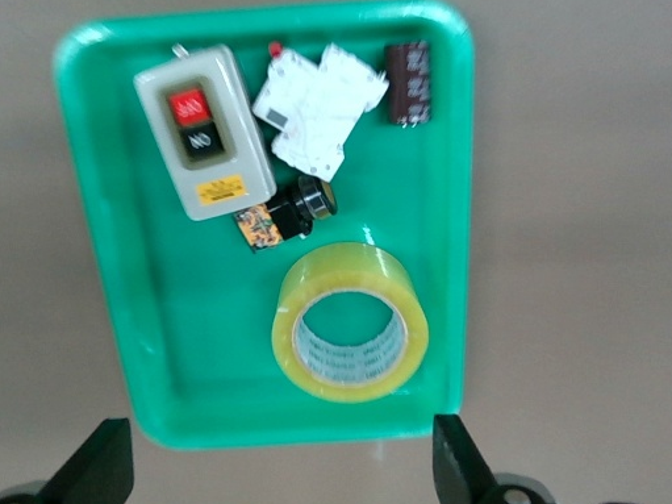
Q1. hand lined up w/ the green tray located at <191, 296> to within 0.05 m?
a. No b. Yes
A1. a.

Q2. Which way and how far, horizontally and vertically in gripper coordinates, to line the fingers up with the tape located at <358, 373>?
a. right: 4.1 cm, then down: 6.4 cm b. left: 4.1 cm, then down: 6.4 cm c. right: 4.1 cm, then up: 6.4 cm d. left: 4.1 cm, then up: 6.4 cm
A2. a.

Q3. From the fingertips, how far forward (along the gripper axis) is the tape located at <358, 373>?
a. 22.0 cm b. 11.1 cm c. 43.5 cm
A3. a.

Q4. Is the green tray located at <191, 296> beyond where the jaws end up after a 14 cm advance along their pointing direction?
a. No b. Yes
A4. b.

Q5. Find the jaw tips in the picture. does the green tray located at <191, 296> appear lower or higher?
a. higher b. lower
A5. a.

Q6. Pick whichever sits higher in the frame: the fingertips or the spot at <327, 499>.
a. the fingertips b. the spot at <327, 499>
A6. a.

